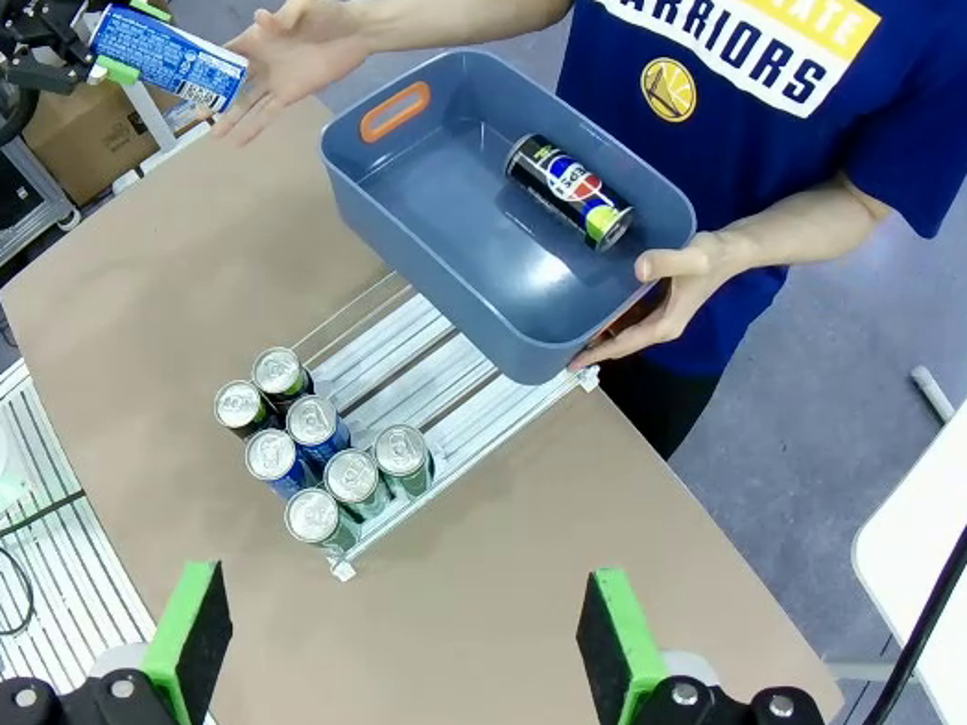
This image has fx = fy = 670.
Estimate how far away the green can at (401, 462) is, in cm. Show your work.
Physical size ≈ 4.7 cm
Edges: (382, 472), (427, 450)
Size in the image = √((427 − 382)² + (472 − 450)²) = 50 px
Depth = focal length × physical size / size in the image = 670 × 4.7 / 50 = 63.0 cm
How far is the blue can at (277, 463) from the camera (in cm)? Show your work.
Physical size ≈ 4.8 cm
Edges: (256, 476), (298, 452)
Size in the image = √((298 − 256)² + (476 − 452)²) = 48 px
Depth = focal length × physical size / size in the image = 670 × 4.8 / 48 = 67.0 cm
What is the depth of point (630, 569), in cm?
70.1
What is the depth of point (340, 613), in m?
0.722
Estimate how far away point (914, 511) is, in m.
0.672
